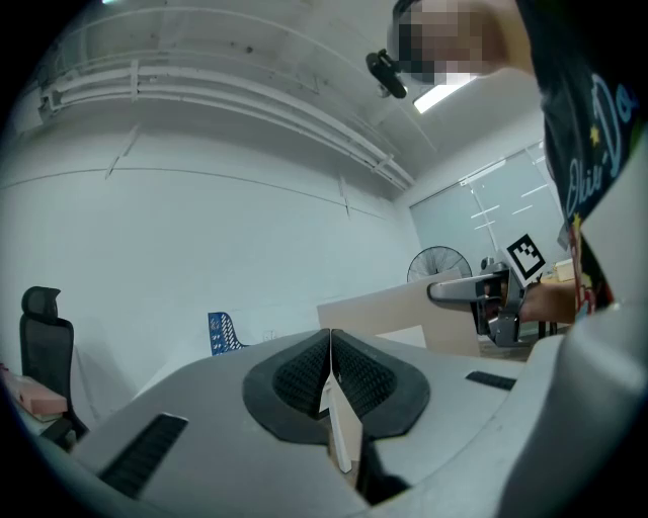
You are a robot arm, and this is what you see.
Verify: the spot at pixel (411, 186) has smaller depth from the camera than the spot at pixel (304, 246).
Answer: no
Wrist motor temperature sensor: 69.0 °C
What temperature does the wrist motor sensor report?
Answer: 69.0 °C
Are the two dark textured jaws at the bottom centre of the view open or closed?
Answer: They are nearly closed, with their tips together at the far end.
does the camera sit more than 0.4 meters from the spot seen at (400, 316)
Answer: no
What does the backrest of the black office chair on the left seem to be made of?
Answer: Mesh fabric
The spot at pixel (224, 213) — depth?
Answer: 1.00 meters
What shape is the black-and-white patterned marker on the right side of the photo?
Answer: Square
